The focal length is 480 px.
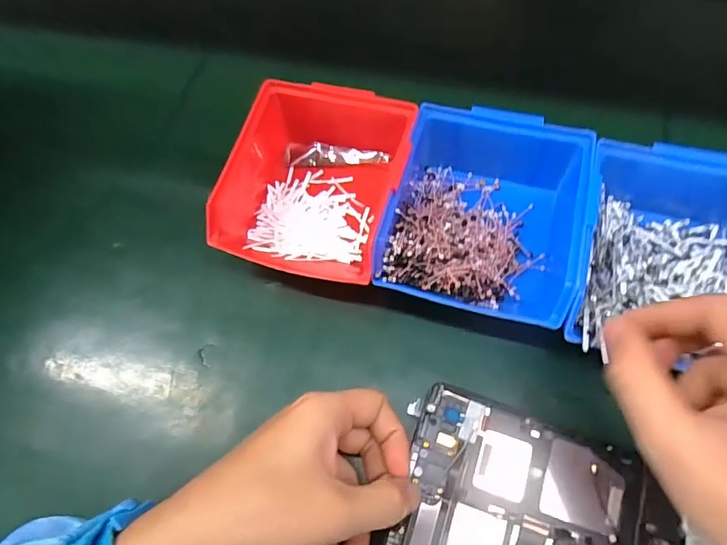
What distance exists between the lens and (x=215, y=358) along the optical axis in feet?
1.135

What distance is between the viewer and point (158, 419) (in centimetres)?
33.1

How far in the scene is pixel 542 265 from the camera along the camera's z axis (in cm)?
35.1

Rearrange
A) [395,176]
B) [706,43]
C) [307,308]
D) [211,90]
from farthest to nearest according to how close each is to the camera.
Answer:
[706,43] > [211,90] > [307,308] > [395,176]

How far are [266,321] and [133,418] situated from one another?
0.111m

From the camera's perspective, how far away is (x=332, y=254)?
359 millimetres

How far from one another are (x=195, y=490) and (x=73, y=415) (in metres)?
0.173

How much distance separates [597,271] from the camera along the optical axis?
31.2 centimetres

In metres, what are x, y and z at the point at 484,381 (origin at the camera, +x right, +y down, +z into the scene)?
(0.085, 0.077, 0.338)

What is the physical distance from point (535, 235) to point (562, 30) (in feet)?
2.247

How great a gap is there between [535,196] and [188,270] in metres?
0.274

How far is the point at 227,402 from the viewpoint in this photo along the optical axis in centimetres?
33.2

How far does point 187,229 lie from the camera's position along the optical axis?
37.9cm

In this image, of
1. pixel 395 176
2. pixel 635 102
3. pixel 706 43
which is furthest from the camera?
pixel 635 102

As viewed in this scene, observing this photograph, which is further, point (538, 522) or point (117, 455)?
point (117, 455)

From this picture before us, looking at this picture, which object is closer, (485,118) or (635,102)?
(485,118)

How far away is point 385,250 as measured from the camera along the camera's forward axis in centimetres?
31.1

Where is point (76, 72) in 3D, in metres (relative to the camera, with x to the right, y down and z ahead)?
(-0.461, -0.321, 0.774)

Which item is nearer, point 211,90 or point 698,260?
point 698,260

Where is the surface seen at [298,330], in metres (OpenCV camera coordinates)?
(-0.047, 0.042, 0.348)

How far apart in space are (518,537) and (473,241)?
185mm

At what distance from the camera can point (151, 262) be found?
0.369 meters

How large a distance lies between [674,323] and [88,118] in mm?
852
